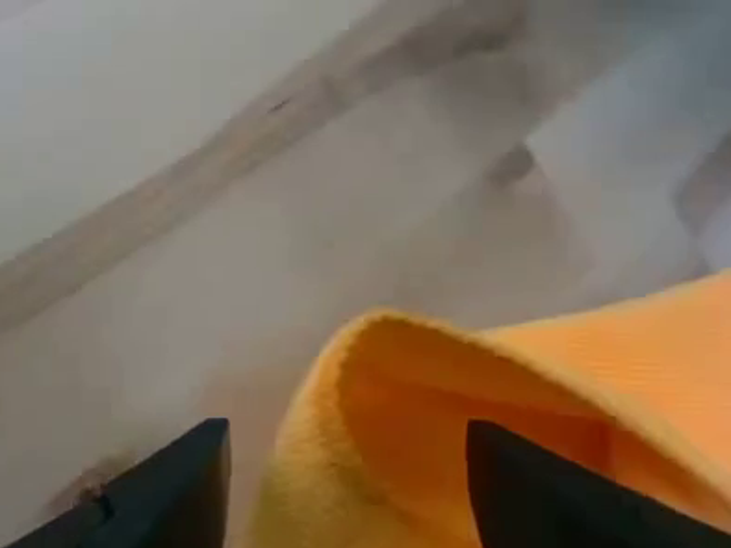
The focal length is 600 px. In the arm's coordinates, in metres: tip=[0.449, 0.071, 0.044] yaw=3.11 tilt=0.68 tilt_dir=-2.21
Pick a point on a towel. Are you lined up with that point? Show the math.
Towel: at (700, 389)
Where the gripper would land if it went straight down: (349, 445)
Offset right in the image ~ 0.094 m
Offset up in the image ~ 0.013 m
Image right, in the arm's axes = (cos(yaw), sin(yaw)) = (cos(3.11), sin(3.11)) = (-1.000, 0.032)
Image up, in the arm's axes = (-sin(yaw), cos(yaw)) = (-0.032, -1.000)
Move = offset right * image right + offset up * image up = 0.094 * (-1.000, 0.032) + 0.013 * (-0.032, -1.000) = (-0.094, -0.010) m
Goal = tip + move = (0.449, 0.071) + (-0.094, -0.010) = (0.355, 0.061) m
Length of the move = sqrt((-0.094)**2 + (-0.010)**2) = 0.095 m
Lined up (within 0.02 m)? 0.095 >= 0.02, so no
